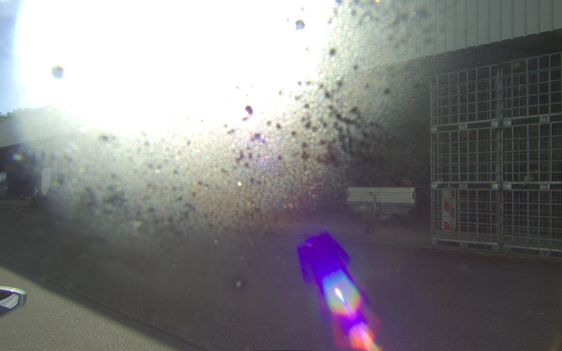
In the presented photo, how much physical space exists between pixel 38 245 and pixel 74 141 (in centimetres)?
2491

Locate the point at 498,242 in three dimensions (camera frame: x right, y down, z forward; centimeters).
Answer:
(425, 117, 561)

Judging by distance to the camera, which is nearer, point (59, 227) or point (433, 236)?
point (433, 236)

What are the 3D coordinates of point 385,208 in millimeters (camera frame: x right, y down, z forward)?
(2914, 760, 8052)

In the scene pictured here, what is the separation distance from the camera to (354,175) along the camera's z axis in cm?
1669

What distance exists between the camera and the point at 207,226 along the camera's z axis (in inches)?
354

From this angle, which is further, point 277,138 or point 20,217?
point 277,138

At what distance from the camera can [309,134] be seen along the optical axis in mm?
19855

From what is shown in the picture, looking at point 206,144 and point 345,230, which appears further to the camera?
point 206,144

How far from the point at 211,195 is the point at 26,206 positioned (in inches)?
517

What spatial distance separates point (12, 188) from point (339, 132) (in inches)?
1055

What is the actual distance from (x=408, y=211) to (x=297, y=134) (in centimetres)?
1317

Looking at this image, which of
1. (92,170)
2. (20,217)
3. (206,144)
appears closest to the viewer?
(20,217)

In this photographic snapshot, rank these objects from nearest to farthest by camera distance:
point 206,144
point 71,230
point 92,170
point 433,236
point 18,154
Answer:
point 433,236 → point 71,230 → point 92,170 → point 206,144 → point 18,154

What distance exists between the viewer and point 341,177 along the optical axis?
12.8 m

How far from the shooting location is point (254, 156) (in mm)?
11122

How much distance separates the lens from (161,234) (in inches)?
309

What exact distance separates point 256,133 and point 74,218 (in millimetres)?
12081

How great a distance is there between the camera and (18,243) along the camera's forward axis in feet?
22.7

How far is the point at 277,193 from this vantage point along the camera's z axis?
1004cm

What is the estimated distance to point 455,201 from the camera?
692 centimetres

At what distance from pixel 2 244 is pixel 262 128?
1415 centimetres

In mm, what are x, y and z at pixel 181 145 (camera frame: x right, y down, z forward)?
(-9091, -3114, 26218)
